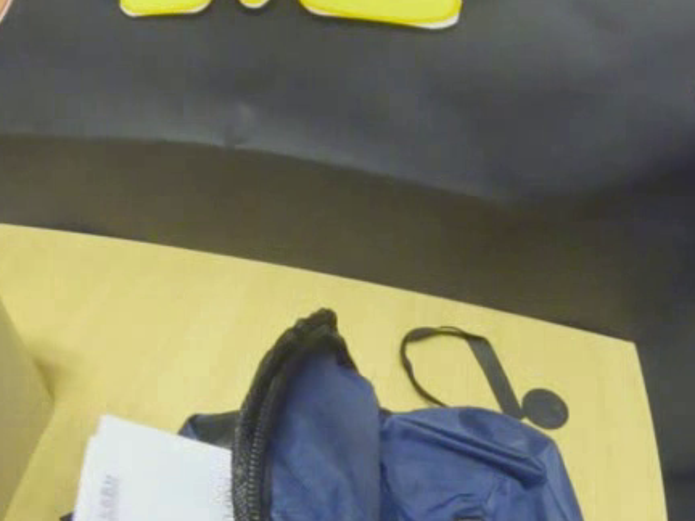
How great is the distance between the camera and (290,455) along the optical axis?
0.457 feet

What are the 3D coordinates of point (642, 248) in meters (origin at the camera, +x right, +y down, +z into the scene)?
(0.314, -0.036, 0.517)

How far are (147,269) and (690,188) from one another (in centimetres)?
65.9

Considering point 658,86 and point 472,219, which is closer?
point 658,86

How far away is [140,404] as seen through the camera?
19.45 inches

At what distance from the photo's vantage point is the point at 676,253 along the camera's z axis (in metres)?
0.50

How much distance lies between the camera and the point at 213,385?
1.718ft

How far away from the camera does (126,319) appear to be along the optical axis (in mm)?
605

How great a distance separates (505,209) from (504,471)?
0.30m

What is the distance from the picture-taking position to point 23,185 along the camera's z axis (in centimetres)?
71.0

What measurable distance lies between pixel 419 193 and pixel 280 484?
1.512 feet

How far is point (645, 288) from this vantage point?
0.55m

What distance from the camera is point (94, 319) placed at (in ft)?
1.98

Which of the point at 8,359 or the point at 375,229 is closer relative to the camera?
the point at 8,359

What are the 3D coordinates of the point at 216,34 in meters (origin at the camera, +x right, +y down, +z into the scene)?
(-0.129, -0.276, 0.496)

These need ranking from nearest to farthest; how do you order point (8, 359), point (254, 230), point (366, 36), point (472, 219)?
point (8, 359) < point (366, 36) < point (472, 219) < point (254, 230)

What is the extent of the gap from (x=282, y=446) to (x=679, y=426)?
0.75 meters

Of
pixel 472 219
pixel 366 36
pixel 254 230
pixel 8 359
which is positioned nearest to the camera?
pixel 8 359

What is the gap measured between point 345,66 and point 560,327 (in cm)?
45.6

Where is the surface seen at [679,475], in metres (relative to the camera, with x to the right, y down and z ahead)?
(0.566, 0.362, 0.694)

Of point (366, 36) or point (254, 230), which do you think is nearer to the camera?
point (366, 36)

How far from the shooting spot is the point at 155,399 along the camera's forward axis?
0.50 metres

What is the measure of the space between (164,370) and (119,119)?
348mm
